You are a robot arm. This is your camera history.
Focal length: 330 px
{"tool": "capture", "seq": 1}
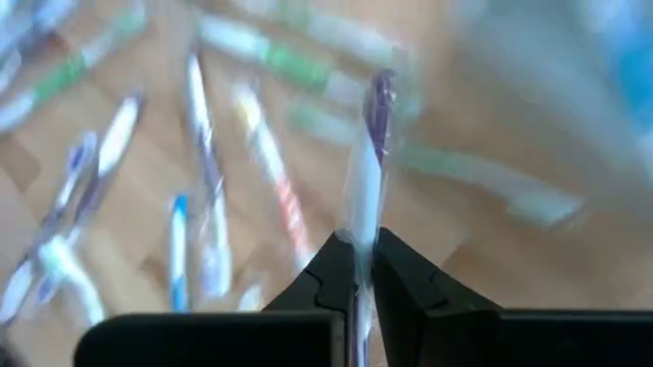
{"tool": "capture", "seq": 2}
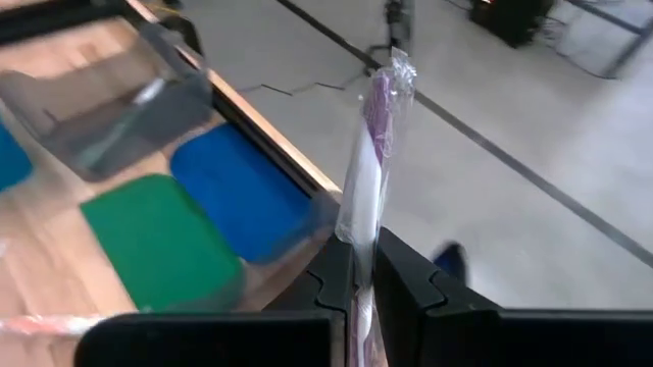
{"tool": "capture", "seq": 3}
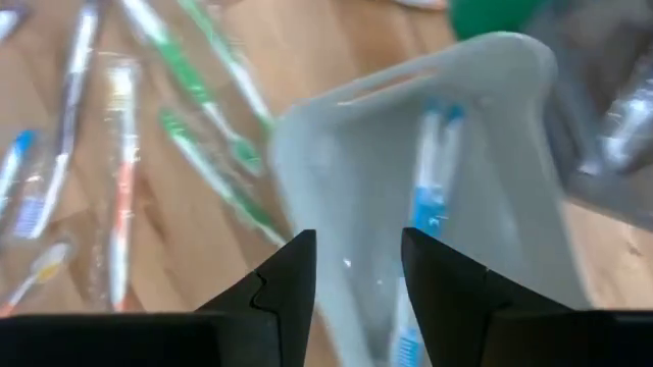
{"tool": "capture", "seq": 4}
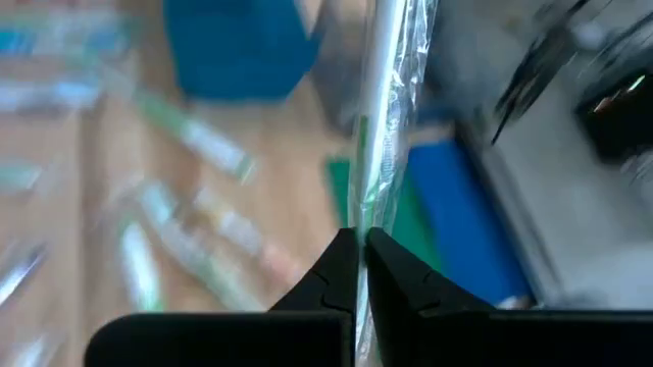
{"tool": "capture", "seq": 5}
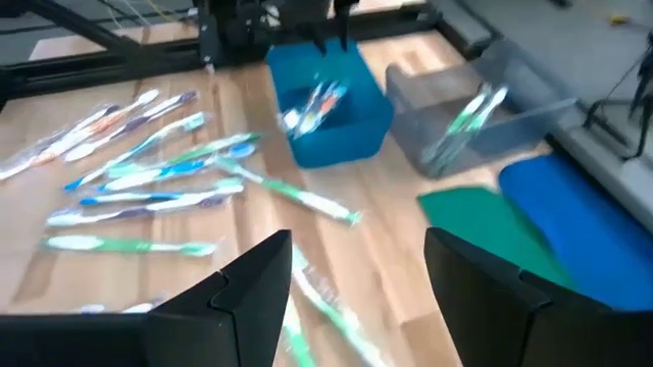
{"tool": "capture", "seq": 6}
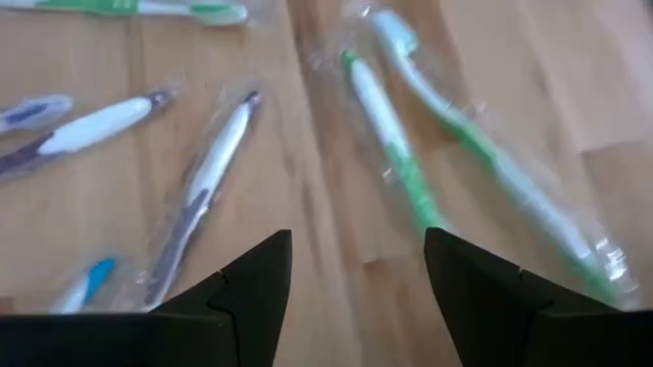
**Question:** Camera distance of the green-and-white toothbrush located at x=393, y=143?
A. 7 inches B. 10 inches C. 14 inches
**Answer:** A

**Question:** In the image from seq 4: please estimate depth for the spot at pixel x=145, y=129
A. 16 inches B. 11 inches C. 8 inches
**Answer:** B

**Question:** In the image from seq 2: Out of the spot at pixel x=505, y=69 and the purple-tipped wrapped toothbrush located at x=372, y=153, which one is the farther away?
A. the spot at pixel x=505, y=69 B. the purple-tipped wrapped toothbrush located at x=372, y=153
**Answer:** A

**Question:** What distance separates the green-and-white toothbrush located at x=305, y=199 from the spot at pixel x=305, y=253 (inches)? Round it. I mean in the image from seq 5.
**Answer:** 3 inches

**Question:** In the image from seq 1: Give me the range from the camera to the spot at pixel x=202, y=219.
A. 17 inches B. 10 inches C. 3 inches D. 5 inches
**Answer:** B

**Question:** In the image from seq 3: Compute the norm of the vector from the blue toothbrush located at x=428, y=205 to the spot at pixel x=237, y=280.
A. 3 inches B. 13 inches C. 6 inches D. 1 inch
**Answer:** C

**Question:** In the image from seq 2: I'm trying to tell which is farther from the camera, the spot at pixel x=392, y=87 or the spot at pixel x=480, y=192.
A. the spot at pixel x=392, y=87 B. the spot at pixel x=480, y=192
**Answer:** B

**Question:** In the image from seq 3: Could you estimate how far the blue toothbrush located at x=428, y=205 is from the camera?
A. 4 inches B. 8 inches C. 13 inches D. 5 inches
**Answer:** B

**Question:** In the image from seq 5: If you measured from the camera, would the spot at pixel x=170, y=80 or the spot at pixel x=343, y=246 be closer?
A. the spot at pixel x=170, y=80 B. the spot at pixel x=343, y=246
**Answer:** B

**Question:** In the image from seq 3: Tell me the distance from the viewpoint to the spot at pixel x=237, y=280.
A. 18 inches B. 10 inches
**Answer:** B

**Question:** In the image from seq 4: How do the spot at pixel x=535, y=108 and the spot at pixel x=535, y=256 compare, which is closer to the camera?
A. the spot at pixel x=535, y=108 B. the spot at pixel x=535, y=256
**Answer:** B

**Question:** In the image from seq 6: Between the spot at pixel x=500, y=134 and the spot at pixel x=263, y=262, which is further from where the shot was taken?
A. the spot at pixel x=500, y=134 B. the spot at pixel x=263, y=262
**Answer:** A

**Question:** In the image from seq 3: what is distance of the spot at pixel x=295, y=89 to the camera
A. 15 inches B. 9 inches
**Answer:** B

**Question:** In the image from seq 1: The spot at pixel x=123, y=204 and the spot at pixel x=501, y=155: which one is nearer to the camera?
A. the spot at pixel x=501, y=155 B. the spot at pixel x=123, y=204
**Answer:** A

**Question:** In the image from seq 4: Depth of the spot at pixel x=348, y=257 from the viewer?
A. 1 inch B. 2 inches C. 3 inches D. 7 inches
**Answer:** C

